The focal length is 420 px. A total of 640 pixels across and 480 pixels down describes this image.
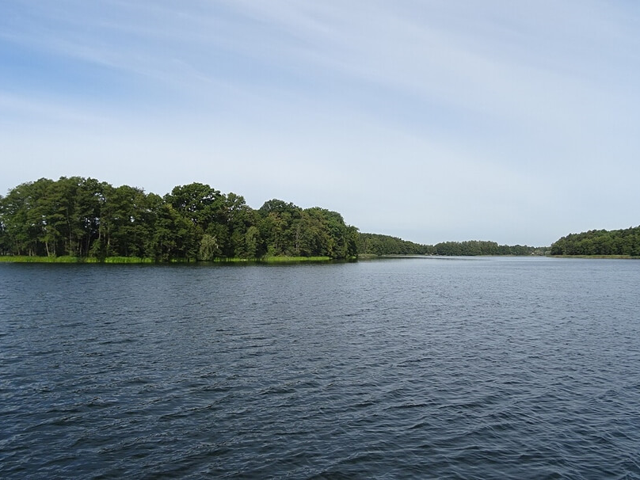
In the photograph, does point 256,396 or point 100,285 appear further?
point 100,285

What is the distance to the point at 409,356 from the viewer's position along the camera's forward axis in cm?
2419

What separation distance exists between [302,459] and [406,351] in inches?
560

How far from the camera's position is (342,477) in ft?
38.1

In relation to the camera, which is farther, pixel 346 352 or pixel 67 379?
pixel 346 352

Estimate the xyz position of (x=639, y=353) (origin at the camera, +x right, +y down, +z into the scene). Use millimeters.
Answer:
(19537, 6981, 26178)

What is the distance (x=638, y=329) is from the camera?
34.1m

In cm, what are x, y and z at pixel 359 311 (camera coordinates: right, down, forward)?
(375, 691, 4061)

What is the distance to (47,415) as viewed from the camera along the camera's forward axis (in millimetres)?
15066

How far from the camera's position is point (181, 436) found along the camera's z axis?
45.1 ft

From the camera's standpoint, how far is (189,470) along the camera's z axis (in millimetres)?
11638

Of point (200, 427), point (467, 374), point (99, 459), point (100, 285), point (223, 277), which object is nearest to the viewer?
point (99, 459)

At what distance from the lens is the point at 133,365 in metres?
21.0

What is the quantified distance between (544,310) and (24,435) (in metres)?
44.5

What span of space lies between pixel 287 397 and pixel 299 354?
6.61m

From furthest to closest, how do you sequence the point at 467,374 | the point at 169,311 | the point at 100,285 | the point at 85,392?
the point at 100,285 → the point at 169,311 → the point at 467,374 → the point at 85,392

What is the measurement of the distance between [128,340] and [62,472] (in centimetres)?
1530

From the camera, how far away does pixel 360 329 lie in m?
32.1

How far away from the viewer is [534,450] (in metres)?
13.6

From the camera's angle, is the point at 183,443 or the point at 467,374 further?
the point at 467,374

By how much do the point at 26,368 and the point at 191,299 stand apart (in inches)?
993

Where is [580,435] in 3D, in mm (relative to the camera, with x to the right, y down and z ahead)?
(8960, 6743, 14715)

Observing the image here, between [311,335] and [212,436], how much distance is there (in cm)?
1564
